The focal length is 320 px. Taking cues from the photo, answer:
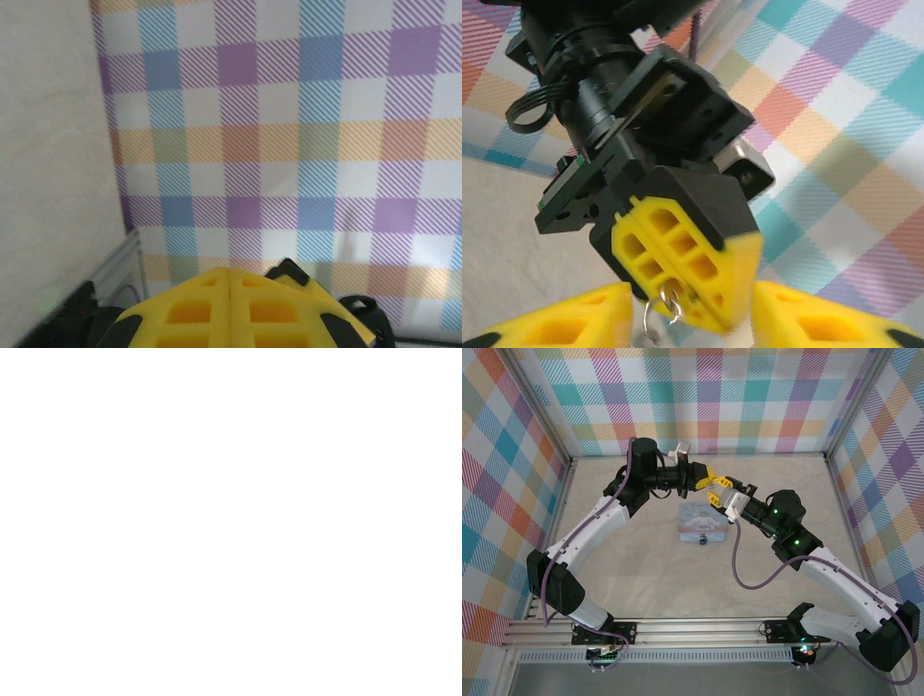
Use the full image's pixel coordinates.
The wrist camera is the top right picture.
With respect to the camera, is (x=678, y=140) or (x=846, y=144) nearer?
(x=678, y=140)

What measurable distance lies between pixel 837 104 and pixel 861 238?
9.83 inches

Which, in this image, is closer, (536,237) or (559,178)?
(559,178)

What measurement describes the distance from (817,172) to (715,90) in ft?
1.684

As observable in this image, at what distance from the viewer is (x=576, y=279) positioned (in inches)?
23.14

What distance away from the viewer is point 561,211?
0.141 metres

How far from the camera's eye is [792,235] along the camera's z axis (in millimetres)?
591

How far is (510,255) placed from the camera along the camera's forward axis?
528mm

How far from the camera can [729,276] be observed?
0.382 ft

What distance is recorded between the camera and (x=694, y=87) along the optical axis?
13.1 cm

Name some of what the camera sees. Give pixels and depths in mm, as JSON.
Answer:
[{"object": "key", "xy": [663, 303], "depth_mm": 127}]

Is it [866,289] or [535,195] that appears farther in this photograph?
[535,195]

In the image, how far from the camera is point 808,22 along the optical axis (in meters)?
0.677

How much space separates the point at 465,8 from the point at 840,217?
73.4 cm

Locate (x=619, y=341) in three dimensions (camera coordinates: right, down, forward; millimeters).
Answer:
(-19, 43, 81)

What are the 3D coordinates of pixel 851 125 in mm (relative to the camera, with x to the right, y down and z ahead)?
(286, -88, 579)

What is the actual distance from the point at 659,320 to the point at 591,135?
61.7cm

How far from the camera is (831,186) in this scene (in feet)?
1.879
